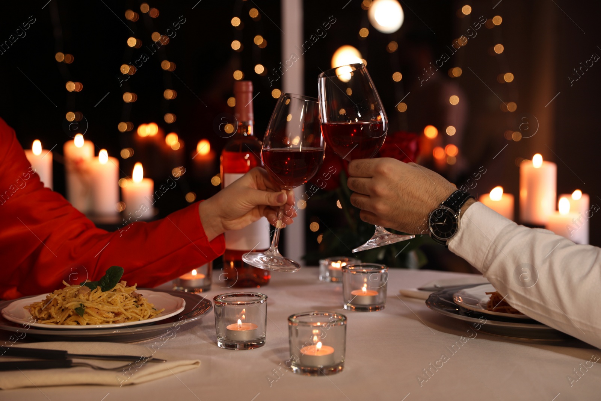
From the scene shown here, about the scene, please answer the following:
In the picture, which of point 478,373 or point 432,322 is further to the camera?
point 432,322

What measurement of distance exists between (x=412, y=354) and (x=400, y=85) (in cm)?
313

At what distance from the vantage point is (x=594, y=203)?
310cm

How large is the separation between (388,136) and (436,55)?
259 cm

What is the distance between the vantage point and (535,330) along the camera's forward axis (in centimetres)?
82

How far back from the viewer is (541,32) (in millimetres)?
3555

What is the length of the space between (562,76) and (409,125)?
1.01m

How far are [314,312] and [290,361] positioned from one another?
75mm

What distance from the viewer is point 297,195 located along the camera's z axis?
323 centimetres

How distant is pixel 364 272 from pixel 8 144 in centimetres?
89

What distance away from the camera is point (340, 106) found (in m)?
0.92

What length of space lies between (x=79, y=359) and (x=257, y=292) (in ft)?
1.81

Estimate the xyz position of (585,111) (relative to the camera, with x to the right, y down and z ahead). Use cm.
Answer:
(177, -56, 322)

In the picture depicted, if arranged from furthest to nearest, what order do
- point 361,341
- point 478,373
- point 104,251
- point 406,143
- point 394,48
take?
1. point 394,48
2. point 406,143
3. point 104,251
4. point 361,341
5. point 478,373

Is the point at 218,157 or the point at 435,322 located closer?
the point at 435,322

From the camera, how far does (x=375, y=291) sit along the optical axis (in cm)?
105

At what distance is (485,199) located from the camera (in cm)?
258

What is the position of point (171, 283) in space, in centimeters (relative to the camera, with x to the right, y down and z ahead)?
(-33, 21, 134)

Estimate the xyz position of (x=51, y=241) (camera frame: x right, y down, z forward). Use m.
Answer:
(-0.55, 0.09, 1.15)

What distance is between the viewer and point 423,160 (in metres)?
3.60

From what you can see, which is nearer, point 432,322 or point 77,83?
point 432,322

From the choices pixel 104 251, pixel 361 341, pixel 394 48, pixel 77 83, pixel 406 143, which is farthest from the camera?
pixel 394 48

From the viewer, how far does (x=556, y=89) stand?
3418mm
